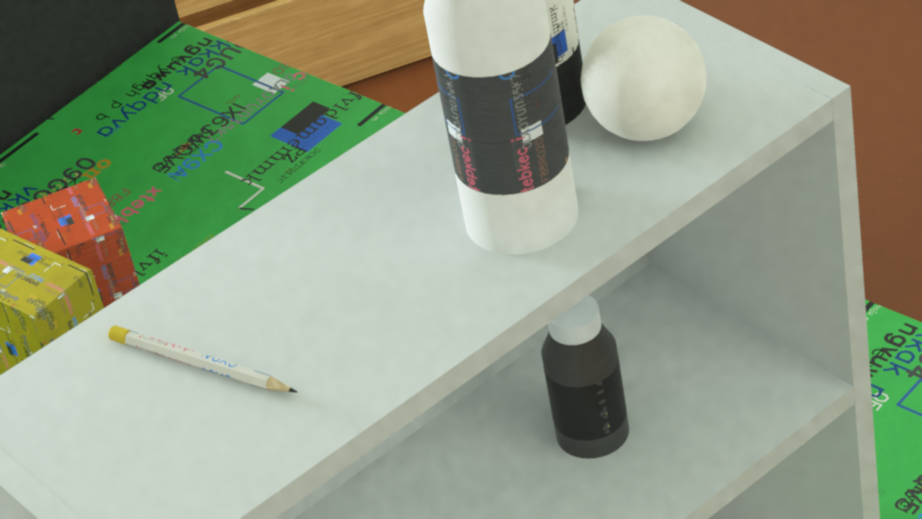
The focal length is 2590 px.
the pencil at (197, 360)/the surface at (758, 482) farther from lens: the surface at (758, 482)
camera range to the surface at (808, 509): 1.66 meters
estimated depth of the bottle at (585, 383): 1.48 meters
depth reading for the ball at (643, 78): 1.35 meters
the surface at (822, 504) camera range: 1.64 meters
